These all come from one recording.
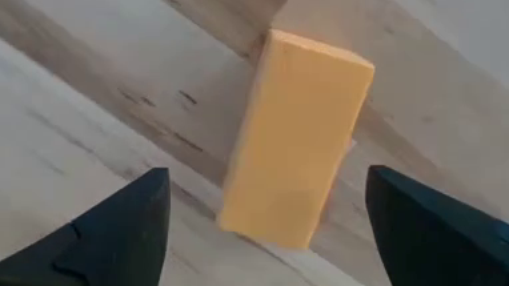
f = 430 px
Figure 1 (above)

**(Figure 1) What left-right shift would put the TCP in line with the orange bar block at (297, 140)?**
0.8cm right

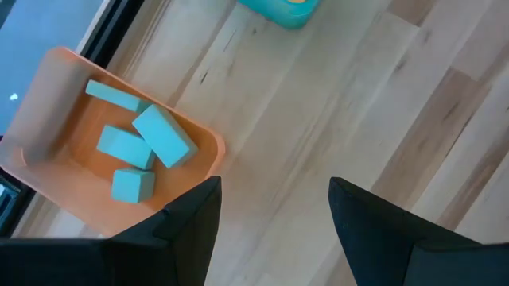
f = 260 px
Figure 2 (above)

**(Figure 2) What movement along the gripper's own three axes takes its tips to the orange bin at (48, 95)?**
21.4cm left, 1.6cm up, 15.3cm forward

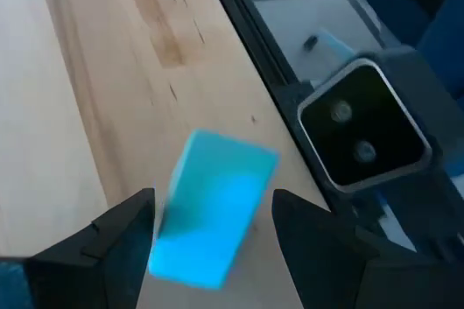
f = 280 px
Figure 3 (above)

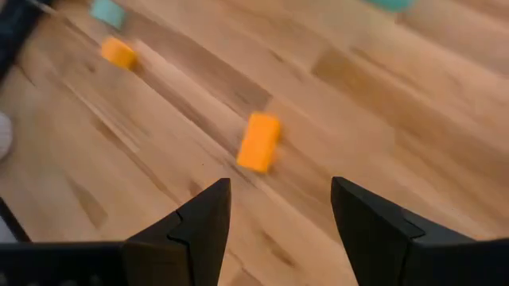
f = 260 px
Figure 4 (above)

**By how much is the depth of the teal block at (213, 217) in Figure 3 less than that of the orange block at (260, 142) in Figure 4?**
18.5cm

